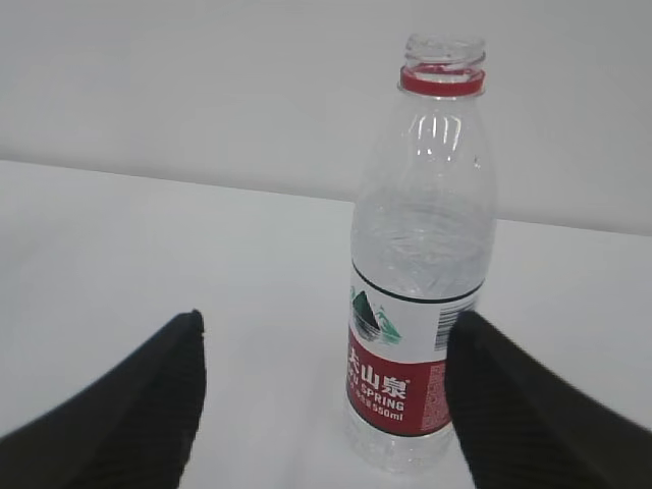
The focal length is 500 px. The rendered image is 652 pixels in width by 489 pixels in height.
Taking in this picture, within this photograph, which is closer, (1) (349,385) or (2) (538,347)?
(1) (349,385)

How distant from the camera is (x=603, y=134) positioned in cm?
45.7

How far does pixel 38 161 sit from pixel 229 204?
10.75 inches

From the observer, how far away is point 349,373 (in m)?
0.265

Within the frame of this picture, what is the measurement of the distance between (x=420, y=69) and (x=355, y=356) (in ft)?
0.467

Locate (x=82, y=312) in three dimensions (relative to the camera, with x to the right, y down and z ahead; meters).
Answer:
(-0.188, 0.066, 0.384)

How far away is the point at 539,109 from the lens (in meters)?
0.456

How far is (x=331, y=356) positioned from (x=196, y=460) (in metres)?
0.109

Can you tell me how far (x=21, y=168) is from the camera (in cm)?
60.0

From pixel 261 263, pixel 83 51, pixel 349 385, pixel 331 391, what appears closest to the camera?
pixel 349 385

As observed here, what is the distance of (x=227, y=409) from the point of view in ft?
1.016

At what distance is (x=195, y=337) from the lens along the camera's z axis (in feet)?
0.351

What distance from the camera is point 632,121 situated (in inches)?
17.52

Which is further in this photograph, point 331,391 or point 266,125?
point 266,125

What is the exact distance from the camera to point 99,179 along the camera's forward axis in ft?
1.882

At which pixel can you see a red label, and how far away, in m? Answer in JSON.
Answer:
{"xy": [396, 381], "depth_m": 0.237}

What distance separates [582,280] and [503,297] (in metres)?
0.076

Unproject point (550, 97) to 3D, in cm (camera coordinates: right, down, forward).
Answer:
(19.8, -11.5, 44.8)
